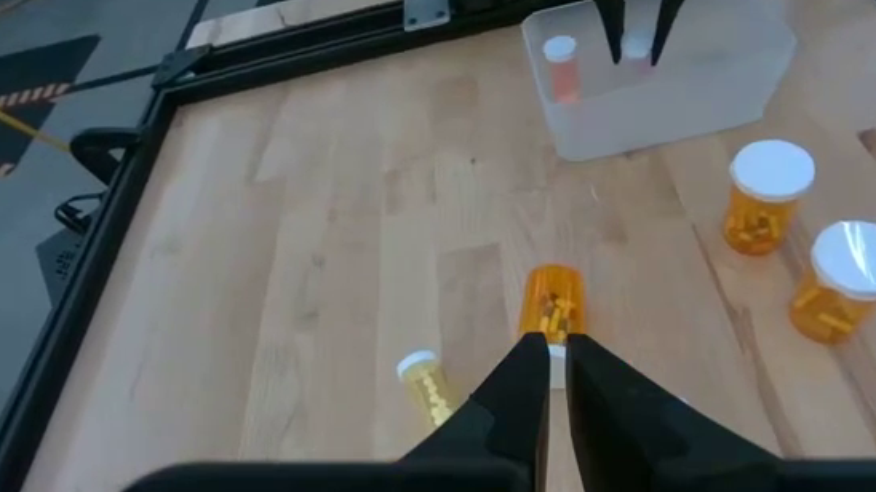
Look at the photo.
If a tool sweeps the small pinkish bottle @ x=561, y=47 rightward in the camera image, does the small pinkish bottle @ x=561, y=47 get closer to the big white cap @ x=864, y=257? Answer in JSON.
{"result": "yes"}
In a photo editor, should I drag the big white cap @ x=864, y=257 right or left to bring it horizontally closer to the small pinkish bottle @ x=561, y=47? Answer in JSON.
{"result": "left"}
If the two were slid sideways, each keeping its distance from the camera, until they overlapped in the picture, which of the small pinkish bottle @ x=561, y=47 or the big white cap @ x=864, y=257 would be partly hidden? Answer in JSON.
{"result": "the small pinkish bottle"}
